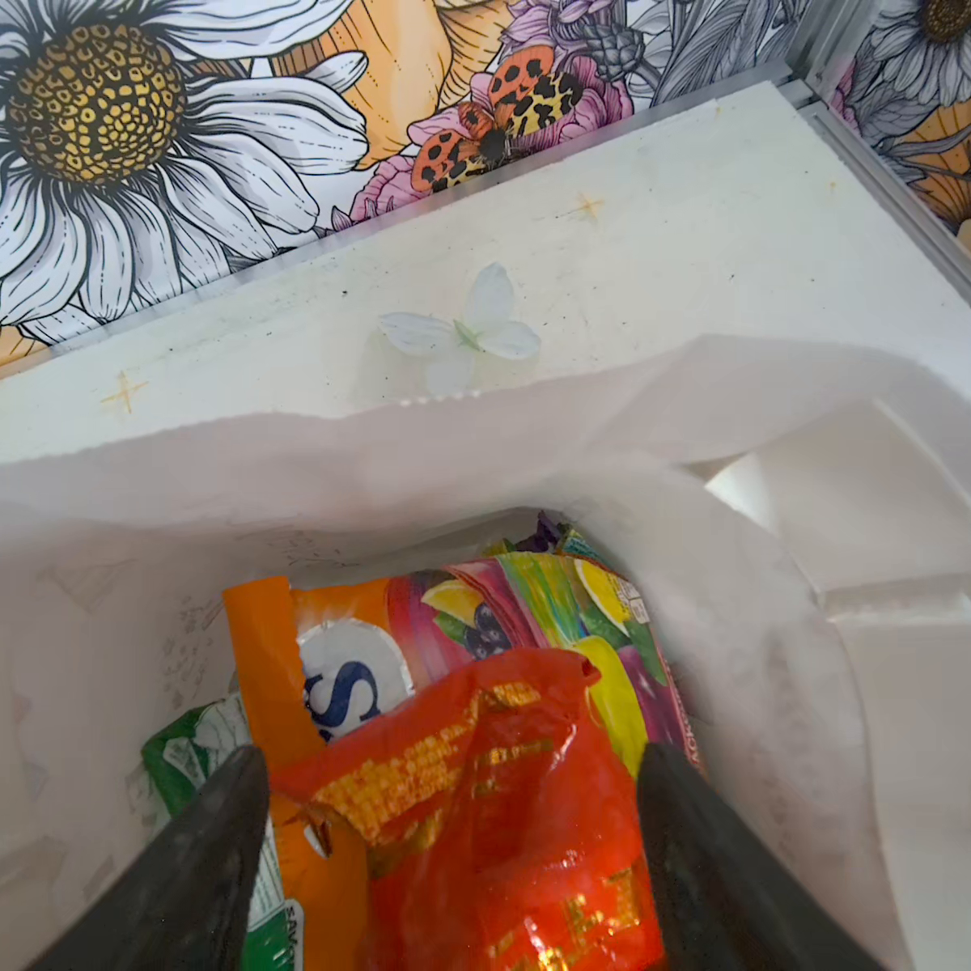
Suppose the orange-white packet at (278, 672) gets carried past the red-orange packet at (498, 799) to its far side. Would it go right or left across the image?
right
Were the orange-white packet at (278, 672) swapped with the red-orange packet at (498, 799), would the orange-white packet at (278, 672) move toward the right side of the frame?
yes
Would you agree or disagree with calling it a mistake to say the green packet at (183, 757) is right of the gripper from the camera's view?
agree
